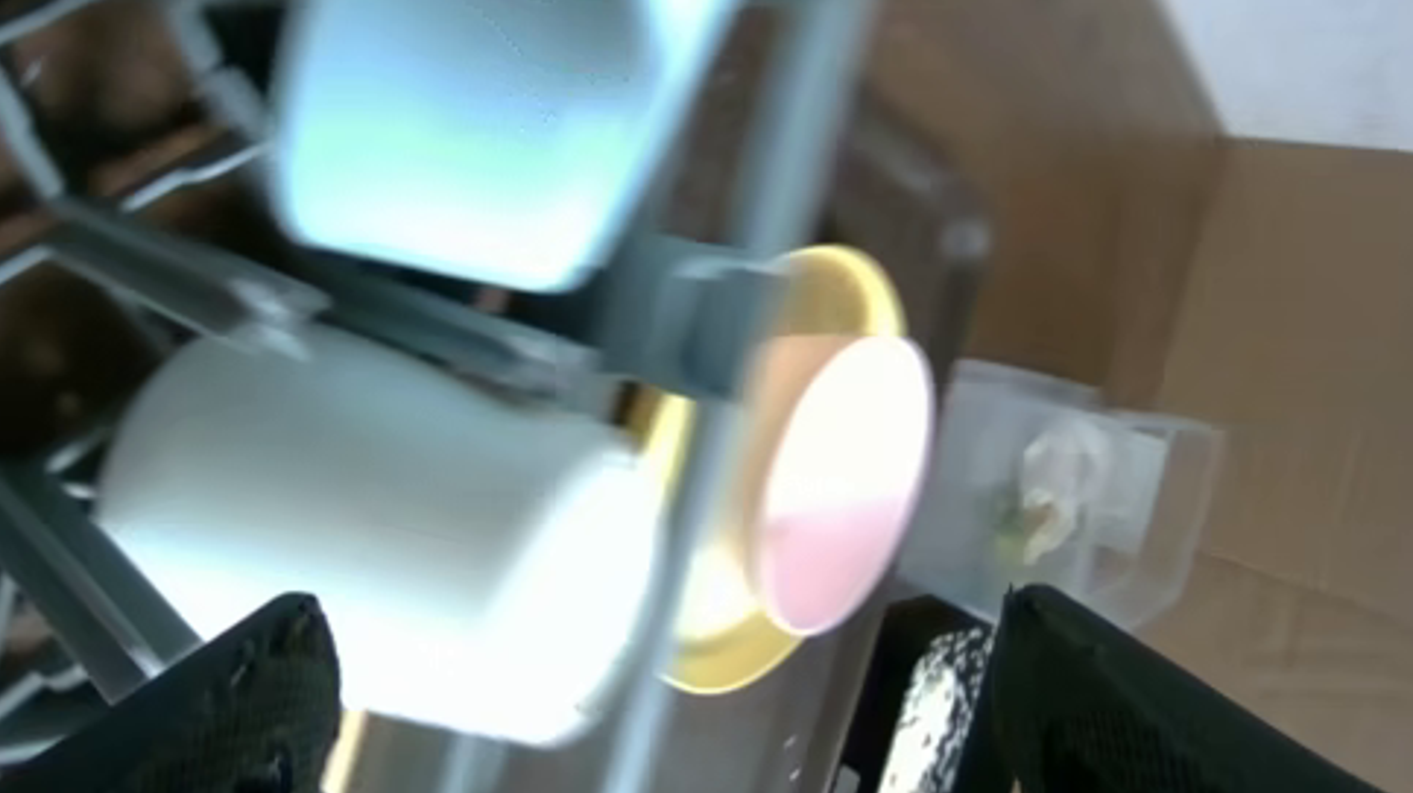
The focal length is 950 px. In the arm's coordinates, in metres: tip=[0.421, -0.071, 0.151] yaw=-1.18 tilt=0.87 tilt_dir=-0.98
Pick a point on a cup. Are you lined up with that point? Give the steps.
Cup: pixel (334, 475)
Going straight down, the gripper lands at: (78, 314)
Offset right in the picture ~ 0.016 m
Offset up in the picture ~ -0.019 m
Picture right, in the arm's axes = (cos(yaw), sin(yaw)) = (cos(-1.18), sin(-1.18)) = (0.381, -0.925)
Picture up, in the arm's axes = (-sin(yaw), cos(yaw)) = (0.925, 0.381)
Move = offset right * picture right + offset up * picture up = 0.016 * (0.381, -0.925) + (-0.019) * (0.925, 0.381) = (-0.011, -0.022) m
Goal = tip + move = (0.421, -0.071) + (-0.011, -0.022) = (0.410, -0.093) m
Length of the move = sqrt((-0.011)**2 + (-0.022)**2) = 0.025 m
Lined up (within 0.02 m)? 0.025 >= 0.02, so no
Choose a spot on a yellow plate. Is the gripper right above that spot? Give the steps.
Yellow plate: pixel (841, 297)
Going straight down, the gripper lands at: (78, 314)
Offset right in the picture ~ 0.287 m
Offset up in the picture ~ -0.059 m
Picture right, in the arm's axes = (cos(yaw), sin(yaw)) = (cos(-1.18), sin(-1.18)) = (0.381, -0.925)
Picture up, in the arm's axes = (-sin(yaw), cos(yaw)) = (0.925, 0.381)
Move = offset right * picture right + offset up * picture up = 0.287 * (0.381, -0.925) + (-0.059) * (0.925, 0.381) = (0.055, -0.288) m
Goal = tip + move = (0.421, -0.071) + (0.055, -0.288) = (0.476, -0.359) m
Length of the move = sqrt(0.055**2 + (-0.288)**2) = 0.293 m
Lined up (within 0.02 m)? 0.293 >= 0.02, so no
